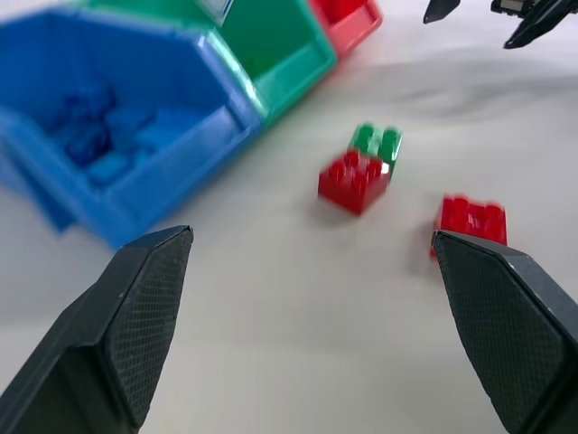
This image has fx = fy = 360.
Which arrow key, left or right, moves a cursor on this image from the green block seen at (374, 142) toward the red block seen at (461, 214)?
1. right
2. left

1

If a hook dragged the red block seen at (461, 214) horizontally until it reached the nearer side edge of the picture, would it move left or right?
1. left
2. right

2

